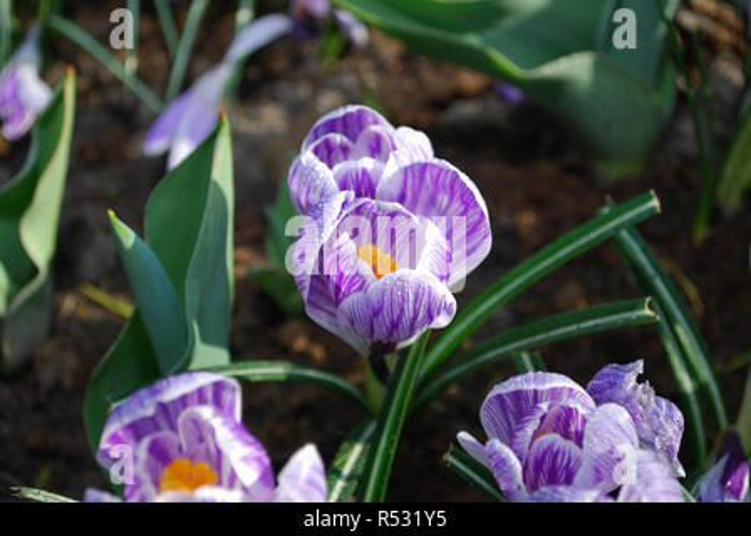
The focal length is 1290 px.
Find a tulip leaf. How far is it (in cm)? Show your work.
Position in the image: (175, 280)
Opposite edges: (94, 448), (228, 126)
Size in the image = sqrt((228 - 94)^2 + (448 - 126)^2) = 349 px
Physical size ≈ 11.4 cm
Distance from the camera = focal length * physical size / size in the image = 1290 * 11.4 / 349 = 42.1 cm
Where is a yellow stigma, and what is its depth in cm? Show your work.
Position in the image: (186, 476)
Opposite edges: (161, 478), (217, 474)
Size in the image = sqrt((217 - 161)^2 + (478 - 474)^2) = 56 px
Physical size ≈ 1.4 cm
Distance from the camera = focal length * physical size / size in the image = 1290 * 1.4 / 56 = 32.2 cm
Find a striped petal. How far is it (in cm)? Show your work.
Position in the image: (165, 411)
Opposite edges: (101, 439), (232, 379)
Size in the image = sqrt((232 - 101)^2 + (439 - 379)^2) = 144 px
Physical size ≈ 3.8 cm
Distance from the camera = focal length * physical size / size in the image = 1290 * 3.8 / 144 = 34.0 cm
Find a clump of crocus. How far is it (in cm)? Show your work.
Position in the image: (383, 230)
Opposite edges: (359, 106), (403, 344)
Size in the image = sqrt((403 - 359)^2 + (344 - 106)^2) = 242 px
Physical size ≈ 7.0 cm
Distance from the camera = focal length * physical size / size in the image = 1290 * 7.0 / 242 = 37.3 cm
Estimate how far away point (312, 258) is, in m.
0.361
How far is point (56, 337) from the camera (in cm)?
52.6
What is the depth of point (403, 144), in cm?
37.6
